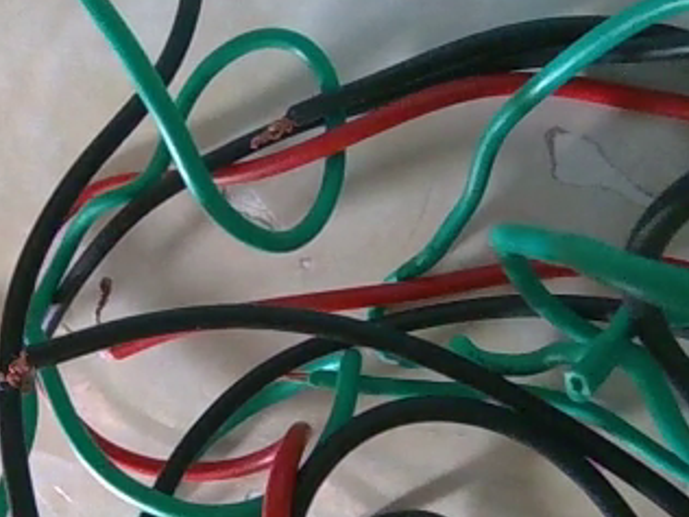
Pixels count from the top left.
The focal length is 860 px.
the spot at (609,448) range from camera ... 11.5 centimeters.
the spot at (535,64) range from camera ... 12.3 centimeters.
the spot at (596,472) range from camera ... 11.7 centimeters.
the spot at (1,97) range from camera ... 15.3 centimeters.
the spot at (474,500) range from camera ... 13.7 centimeters.
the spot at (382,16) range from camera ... 13.2 centimeters.
